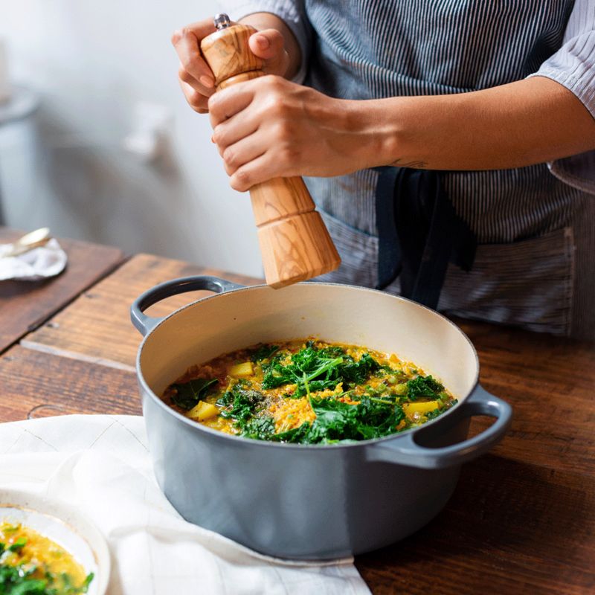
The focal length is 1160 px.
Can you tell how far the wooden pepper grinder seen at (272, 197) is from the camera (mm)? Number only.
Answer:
851
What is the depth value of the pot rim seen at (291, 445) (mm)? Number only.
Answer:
734
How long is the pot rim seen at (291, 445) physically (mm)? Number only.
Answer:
219
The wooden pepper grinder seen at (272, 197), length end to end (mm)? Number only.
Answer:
202
